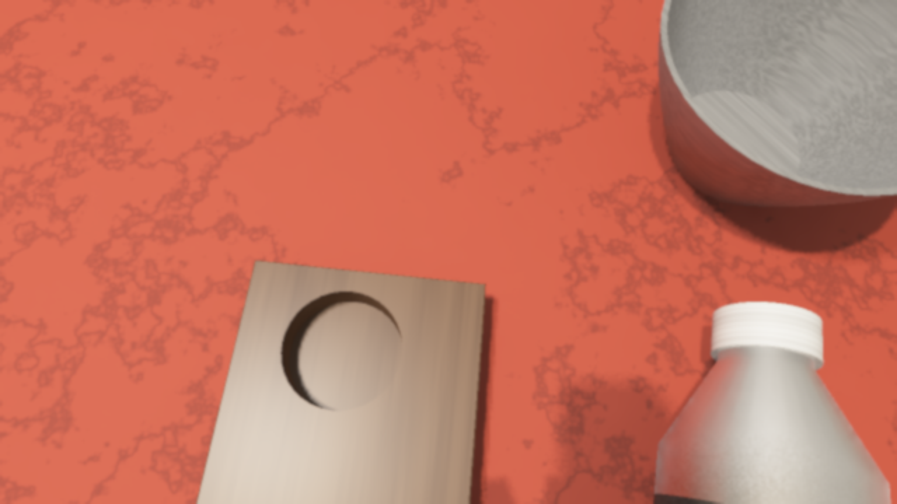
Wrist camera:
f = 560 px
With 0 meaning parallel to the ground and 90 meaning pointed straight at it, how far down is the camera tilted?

~68°

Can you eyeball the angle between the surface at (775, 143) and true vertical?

~90°

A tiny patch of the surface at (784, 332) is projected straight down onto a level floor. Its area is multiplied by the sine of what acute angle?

~80°

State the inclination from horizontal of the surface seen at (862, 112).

~64°

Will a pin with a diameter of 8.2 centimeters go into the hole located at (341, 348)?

no

